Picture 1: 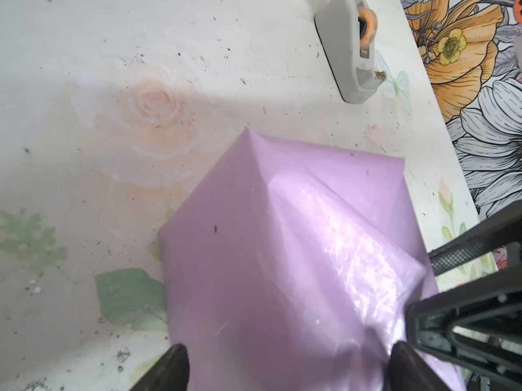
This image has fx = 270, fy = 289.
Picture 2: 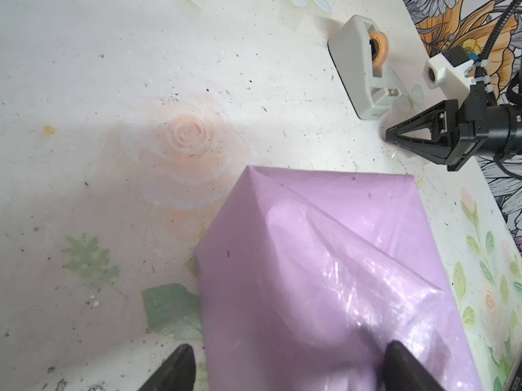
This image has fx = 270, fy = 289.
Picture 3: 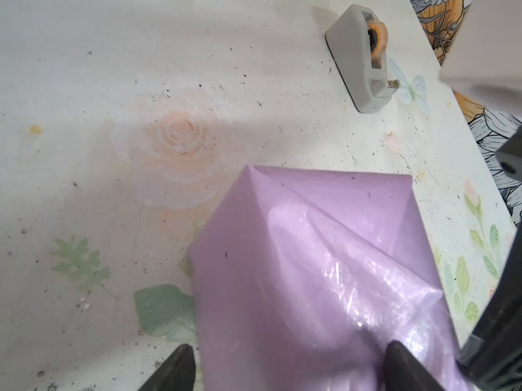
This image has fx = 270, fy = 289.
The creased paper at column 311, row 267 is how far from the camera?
Roughly 9.0 cm.

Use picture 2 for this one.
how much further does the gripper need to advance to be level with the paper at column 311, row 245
2.3 cm or so.

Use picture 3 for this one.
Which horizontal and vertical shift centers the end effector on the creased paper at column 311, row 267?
Slide 0.8 cm right and 3.0 cm up.

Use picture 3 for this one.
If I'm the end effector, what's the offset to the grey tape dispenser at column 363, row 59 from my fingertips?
Looks like 9.5 cm right, 9.1 cm up and 31.4 cm forward.

